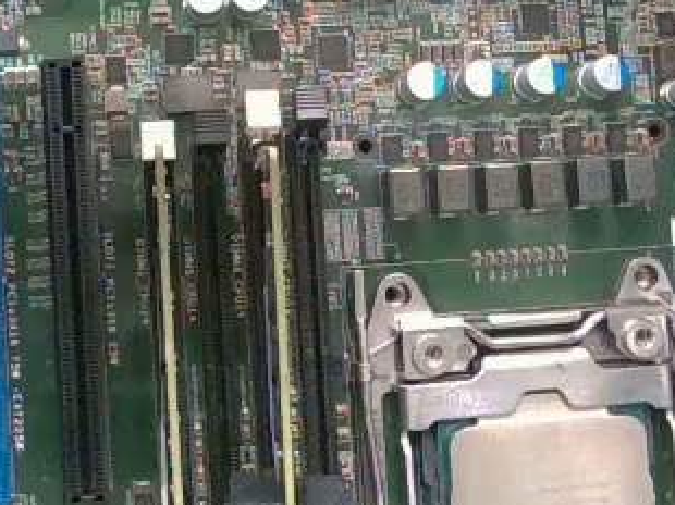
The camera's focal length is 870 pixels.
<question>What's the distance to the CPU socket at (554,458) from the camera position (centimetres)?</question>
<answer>19.1 cm or so.</answer>
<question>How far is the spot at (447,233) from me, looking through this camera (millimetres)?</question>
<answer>Roughly 192 mm.</answer>
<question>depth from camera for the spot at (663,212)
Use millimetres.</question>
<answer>The depth is 202 mm.</answer>
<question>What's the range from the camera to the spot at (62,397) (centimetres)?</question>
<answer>Maybe 17.4 cm.</answer>
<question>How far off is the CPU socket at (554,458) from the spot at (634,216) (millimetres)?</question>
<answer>56 mm</answer>
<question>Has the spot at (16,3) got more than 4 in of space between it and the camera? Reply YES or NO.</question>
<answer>YES.</answer>
